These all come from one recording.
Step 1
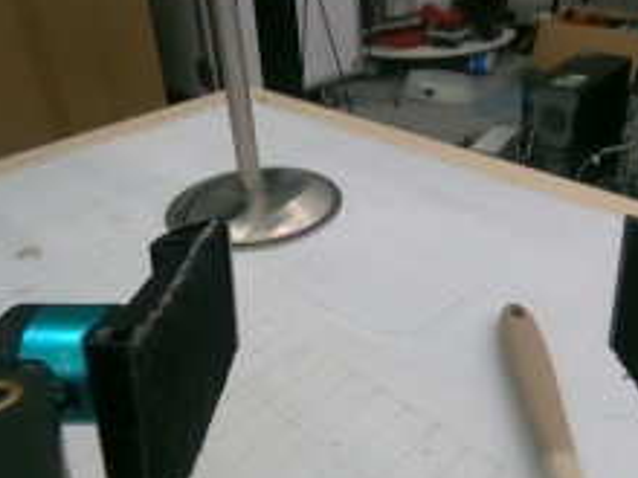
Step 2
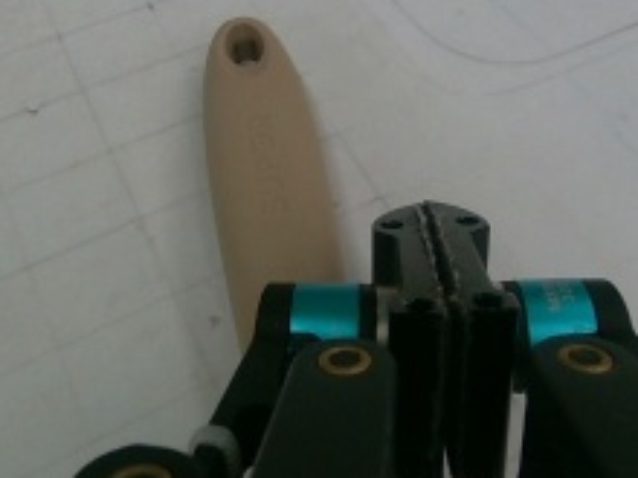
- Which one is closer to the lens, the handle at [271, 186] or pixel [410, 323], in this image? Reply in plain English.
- Pixel [410, 323] is nearer.
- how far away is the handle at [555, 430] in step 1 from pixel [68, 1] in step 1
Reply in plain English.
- Somewhere around 2.06m.
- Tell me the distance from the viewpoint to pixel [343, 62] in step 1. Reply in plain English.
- Approximately 2.80m.
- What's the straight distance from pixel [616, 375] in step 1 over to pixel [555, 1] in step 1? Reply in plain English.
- About 3.36m.
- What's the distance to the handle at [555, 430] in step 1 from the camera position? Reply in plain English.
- Close to 0.28m.
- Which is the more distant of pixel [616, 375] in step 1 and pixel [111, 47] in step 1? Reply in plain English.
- Pixel [111, 47] in step 1 is further away.
